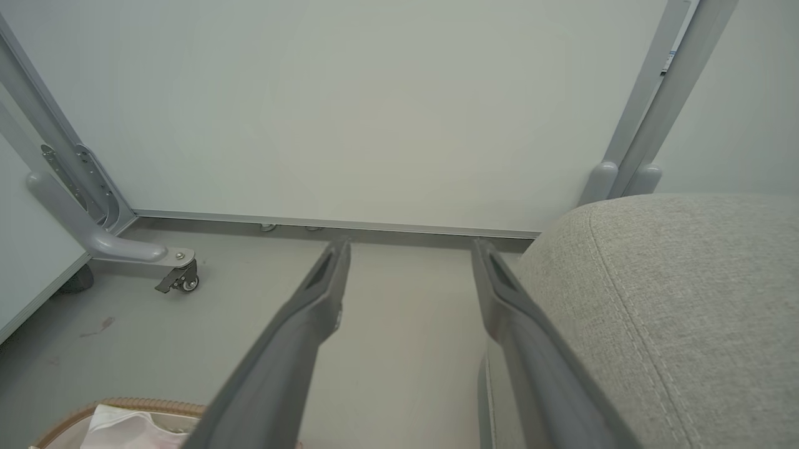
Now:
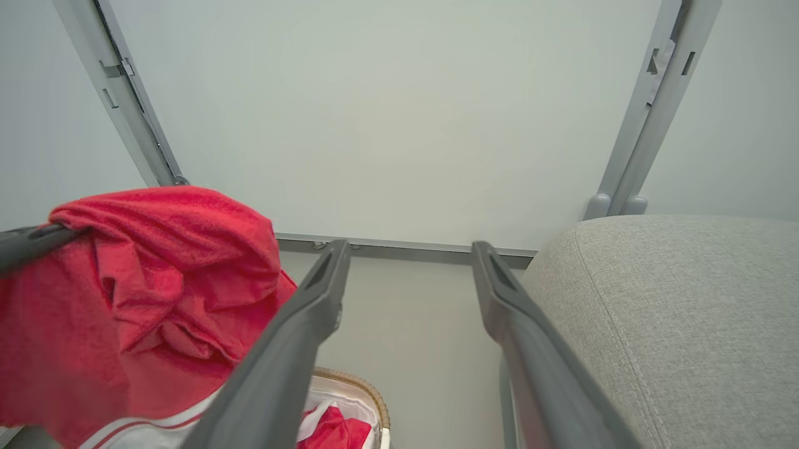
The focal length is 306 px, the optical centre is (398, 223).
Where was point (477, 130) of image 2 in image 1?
[454, 78]
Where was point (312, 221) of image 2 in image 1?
[255, 201]
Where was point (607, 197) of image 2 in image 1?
[613, 166]
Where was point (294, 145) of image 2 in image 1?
[217, 104]
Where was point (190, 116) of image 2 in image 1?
[80, 69]
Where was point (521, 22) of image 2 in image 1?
out of view
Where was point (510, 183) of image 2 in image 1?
[497, 150]
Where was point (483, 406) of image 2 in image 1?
[461, 430]
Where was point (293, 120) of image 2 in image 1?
[210, 68]
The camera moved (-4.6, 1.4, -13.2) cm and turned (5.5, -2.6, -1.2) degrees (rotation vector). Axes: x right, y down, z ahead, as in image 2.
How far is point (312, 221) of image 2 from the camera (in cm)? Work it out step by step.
In image 1: (255, 201)
Lens distortion: small
Corrected for the turn = (255, 201) rotated by (-5.5, 2.6, 1.2) degrees = (272, 228)
Parallax in x = 272 - 312 = -40 px
Pixels from centre = 272 - 398 = -126 px
Depth = (focal length × move right - pixels from centre × move ahead) / parallax = (306 × (-4.6) - (-126) × (-13.2)) / (-40) = (-1407.6 - 1663.2) / (-40) = -3070.8 / (-40) = 76.8 cm
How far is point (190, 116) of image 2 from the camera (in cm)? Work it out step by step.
In image 1: (80, 69)
Lens distortion: too large to triangulate
Depth ≈ 65.5 cm
